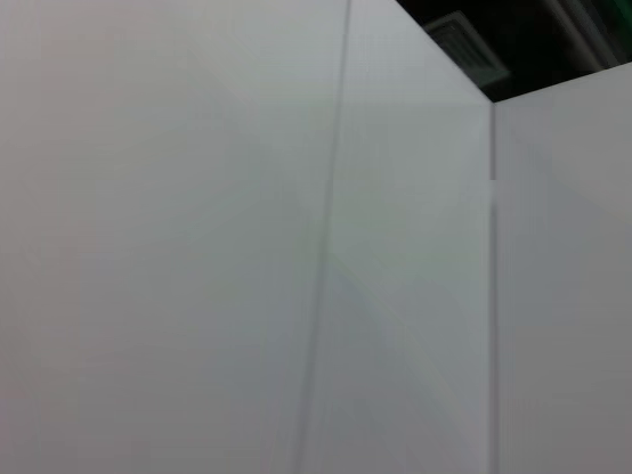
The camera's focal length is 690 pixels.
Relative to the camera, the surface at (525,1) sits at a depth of 245.0 centimetres.
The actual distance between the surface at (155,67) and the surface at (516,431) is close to 64.8 centimetres.
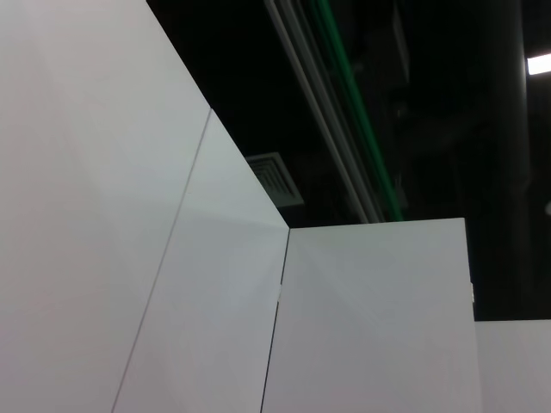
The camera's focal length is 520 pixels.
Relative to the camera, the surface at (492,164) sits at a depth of 299.5 centimetres.
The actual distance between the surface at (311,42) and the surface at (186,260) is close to 155.7 centimetres.
